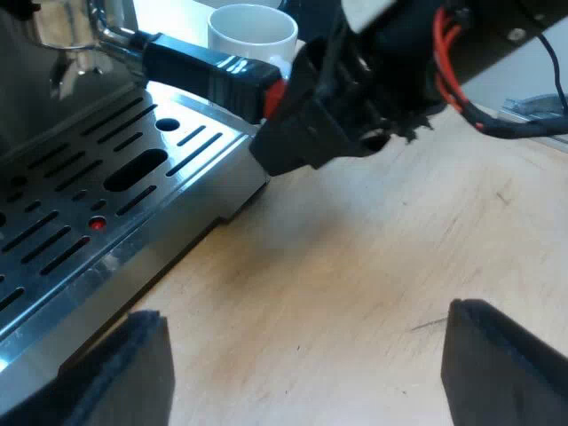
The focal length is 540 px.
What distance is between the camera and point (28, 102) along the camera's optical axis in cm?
37.2

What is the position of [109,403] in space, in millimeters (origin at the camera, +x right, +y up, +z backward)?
(-29, -28, -87)

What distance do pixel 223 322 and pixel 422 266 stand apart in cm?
16.3

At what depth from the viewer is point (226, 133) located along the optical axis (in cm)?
42.4

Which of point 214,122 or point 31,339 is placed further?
point 214,122

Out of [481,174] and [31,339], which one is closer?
[31,339]

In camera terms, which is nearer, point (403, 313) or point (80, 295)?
point (80, 295)

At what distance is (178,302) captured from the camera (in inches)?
14.72

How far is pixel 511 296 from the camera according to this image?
0.411m

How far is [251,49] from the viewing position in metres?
0.458

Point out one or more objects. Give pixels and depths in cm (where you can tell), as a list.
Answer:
- wooden table (355, 248): 43.0 cm
- small red float (96, 224): 34.5 cm
- metal holder (62, 31): 29.4 cm
- white mug (253, 36)

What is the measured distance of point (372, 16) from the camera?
213 millimetres

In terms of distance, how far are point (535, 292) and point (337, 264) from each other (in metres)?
0.154

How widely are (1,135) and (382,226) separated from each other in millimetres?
291

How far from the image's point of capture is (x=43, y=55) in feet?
1.199

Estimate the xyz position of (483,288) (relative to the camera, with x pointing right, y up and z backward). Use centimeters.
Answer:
(14.7, -4.8, -41.4)

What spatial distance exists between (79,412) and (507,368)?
0.067m

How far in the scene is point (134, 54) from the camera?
293mm
